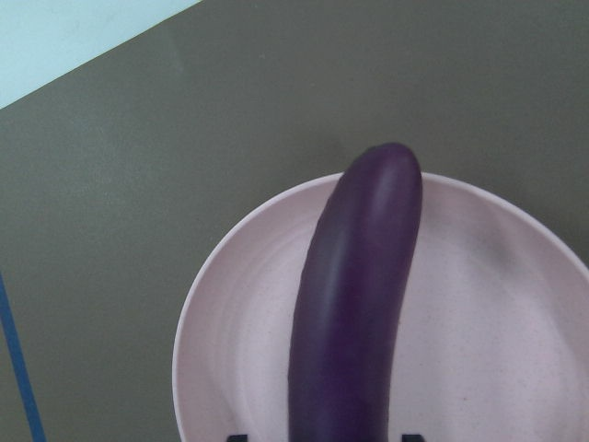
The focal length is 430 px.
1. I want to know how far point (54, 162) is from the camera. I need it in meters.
About 0.260m
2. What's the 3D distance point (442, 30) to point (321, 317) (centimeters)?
About 15.3cm
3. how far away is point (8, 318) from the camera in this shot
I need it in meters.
About 0.265m
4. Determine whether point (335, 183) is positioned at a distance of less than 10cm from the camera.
No
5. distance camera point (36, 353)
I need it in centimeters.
About 26.1cm
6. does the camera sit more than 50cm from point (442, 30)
No
